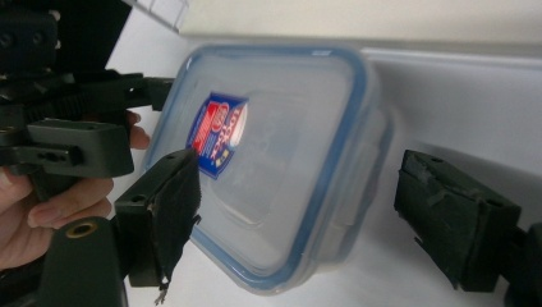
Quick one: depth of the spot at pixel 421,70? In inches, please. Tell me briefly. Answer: The depth of the spot at pixel 421,70 is 5.0 in.
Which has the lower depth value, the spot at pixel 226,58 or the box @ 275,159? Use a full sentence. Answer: Between the spot at pixel 226,58 and the box @ 275,159, the one that comes first in depth is the box @ 275,159.
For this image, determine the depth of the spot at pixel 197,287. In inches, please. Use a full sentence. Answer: The spot at pixel 197,287 appears at a camera distance of 7.1 in.
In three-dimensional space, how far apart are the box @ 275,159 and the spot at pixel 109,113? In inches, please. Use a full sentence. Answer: The distance separating the box @ 275,159 and the spot at pixel 109,113 is roughly 5.9 in.
